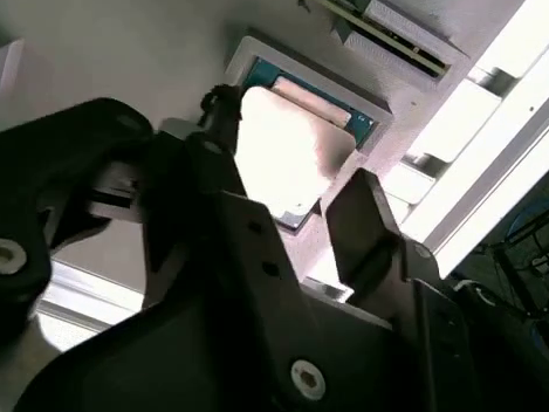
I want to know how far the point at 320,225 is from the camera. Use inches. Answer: 7.8 inches
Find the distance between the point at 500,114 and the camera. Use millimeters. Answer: 176 millimeters
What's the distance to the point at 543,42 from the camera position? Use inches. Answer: 6.3 inches
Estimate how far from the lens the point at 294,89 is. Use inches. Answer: 6.0 inches
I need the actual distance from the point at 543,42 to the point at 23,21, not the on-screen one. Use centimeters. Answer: 18.0 centimeters
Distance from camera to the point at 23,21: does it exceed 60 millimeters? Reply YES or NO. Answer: YES
